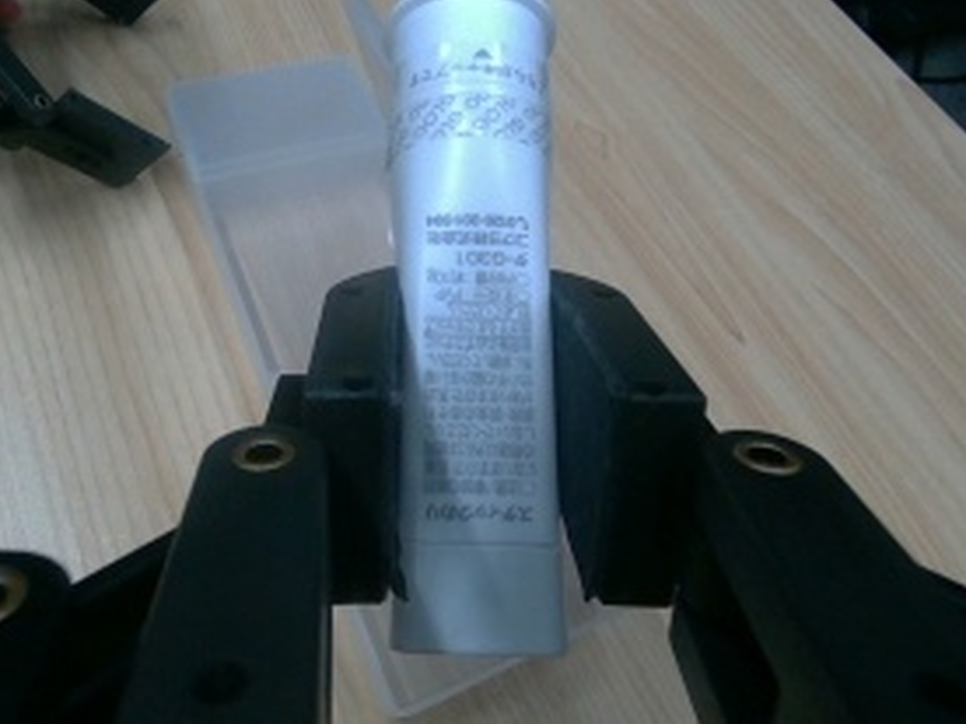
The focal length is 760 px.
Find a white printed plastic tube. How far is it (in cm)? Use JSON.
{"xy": [470, 22], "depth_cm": 11.0}
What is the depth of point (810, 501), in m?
0.064
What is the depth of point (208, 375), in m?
0.235
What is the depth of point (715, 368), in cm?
26.7
